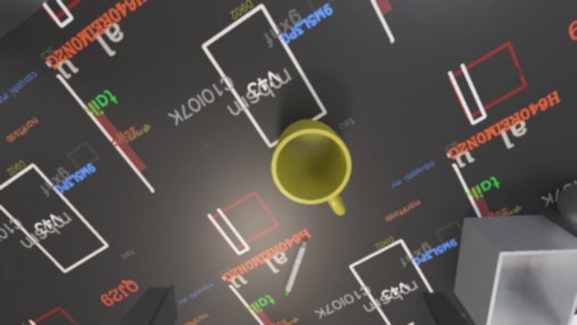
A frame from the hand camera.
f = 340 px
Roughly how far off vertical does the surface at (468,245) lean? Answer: 0 deg
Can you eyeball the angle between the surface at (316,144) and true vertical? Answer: 90 deg
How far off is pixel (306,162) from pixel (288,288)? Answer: 6 inches
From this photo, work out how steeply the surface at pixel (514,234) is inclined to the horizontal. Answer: 90 deg
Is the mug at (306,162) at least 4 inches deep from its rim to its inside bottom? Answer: no
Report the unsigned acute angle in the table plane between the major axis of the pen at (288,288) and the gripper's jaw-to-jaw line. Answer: 74 deg
